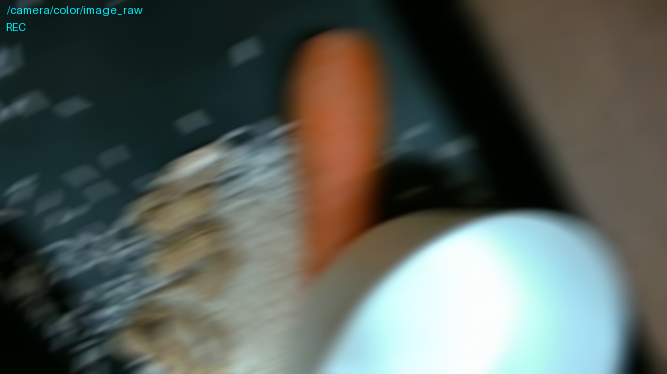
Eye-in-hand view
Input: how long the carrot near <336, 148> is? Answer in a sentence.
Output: It comes to about 7 cm.
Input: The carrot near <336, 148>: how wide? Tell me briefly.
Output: Close to 3 cm.
